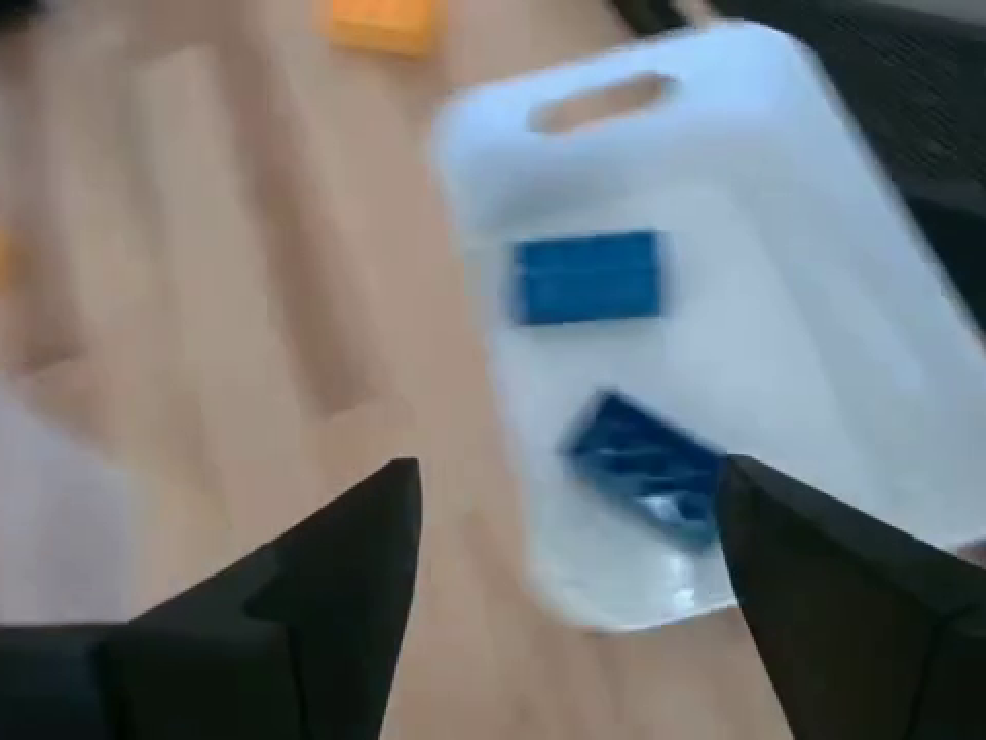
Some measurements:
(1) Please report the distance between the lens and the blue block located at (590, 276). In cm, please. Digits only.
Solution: 26.5
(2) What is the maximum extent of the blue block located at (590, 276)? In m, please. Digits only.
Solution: 0.058
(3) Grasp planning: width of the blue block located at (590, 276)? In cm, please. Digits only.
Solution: 3.3
